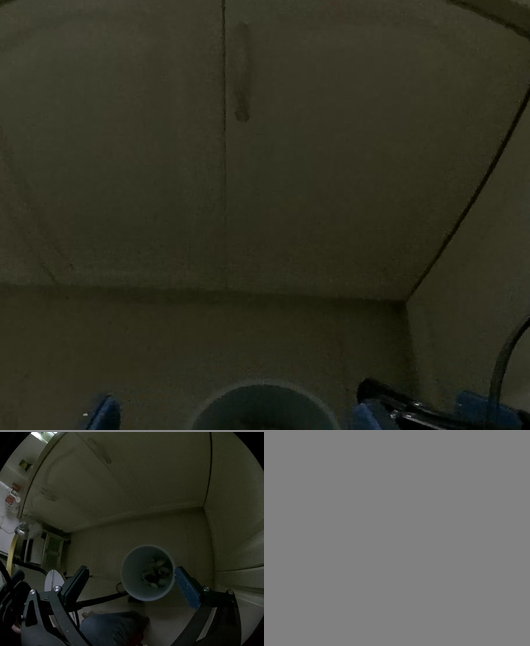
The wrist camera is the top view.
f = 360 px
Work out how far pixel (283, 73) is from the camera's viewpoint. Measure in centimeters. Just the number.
37.1
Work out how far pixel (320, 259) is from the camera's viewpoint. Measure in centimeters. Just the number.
59.8
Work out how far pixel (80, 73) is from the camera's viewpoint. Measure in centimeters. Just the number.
35.5
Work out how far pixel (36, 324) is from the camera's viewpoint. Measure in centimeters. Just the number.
70.2
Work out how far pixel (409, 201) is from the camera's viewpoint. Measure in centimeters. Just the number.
49.9
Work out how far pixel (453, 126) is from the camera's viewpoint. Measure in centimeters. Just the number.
40.6
